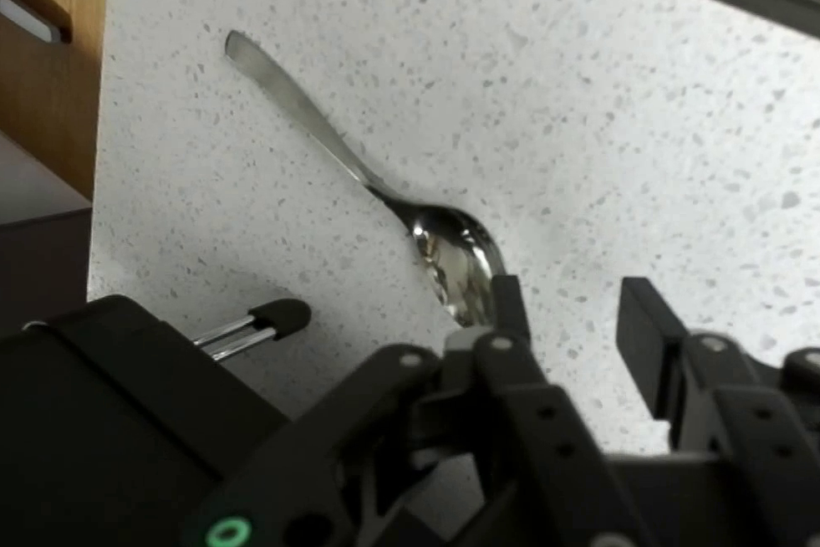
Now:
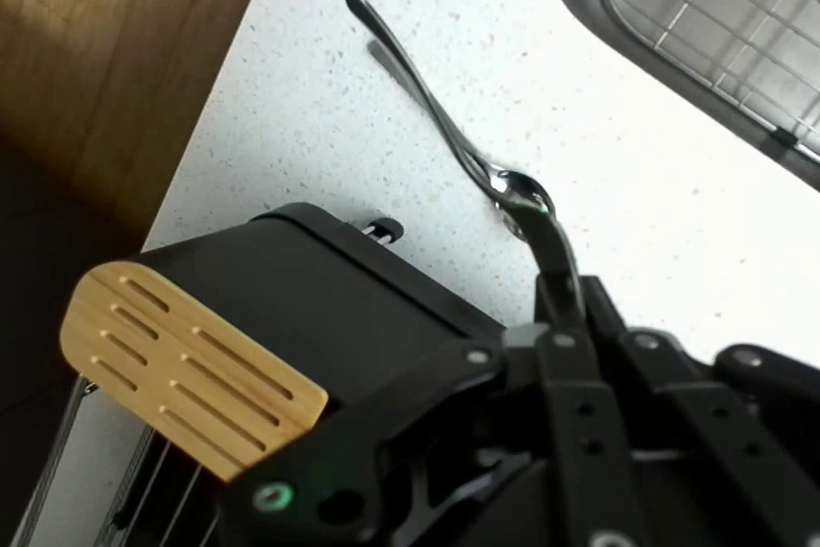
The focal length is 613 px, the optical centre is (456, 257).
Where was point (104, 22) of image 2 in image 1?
hidden
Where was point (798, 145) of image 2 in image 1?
out of view
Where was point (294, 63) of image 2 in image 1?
[159, 95]
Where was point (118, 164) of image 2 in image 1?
hidden
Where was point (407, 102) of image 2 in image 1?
[287, 120]
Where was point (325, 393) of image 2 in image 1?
out of view
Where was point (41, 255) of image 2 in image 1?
hidden
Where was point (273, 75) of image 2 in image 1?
[144, 116]
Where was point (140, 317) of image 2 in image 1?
out of view
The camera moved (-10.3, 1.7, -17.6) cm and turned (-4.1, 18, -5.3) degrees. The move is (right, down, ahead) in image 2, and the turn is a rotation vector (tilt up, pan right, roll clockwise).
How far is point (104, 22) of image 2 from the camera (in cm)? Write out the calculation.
In image 1: hidden, so can't triangulate
Estimated depth ≈ 148.0 cm
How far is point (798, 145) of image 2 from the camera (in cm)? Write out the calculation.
In image 1: out of view, so can't triangulate
Estimated depth ≈ 53.3 cm
